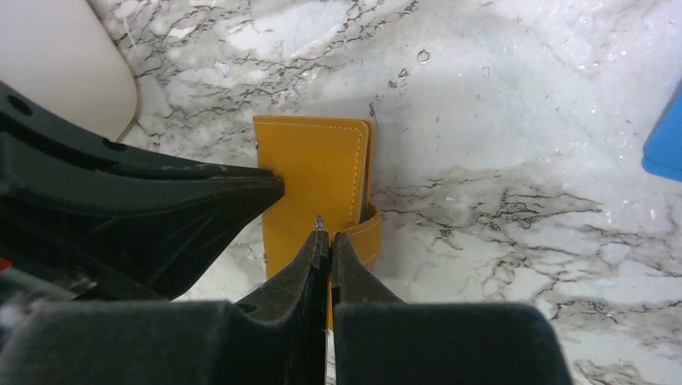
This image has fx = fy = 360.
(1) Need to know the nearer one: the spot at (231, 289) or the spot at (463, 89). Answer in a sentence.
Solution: Of the spot at (231, 289) and the spot at (463, 89), nearest the camera position is the spot at (463, 89).
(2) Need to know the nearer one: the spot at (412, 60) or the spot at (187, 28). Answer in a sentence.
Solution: Of the spot at (412, 60) and the spot at (187, 28), nearest the camera position is the spot at (412, 60).
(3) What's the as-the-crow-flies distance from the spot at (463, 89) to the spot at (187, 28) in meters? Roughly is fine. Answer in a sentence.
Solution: The straight-line distance between the spot at (463, 89) and the spot at (187, 28) is 0.17 m.
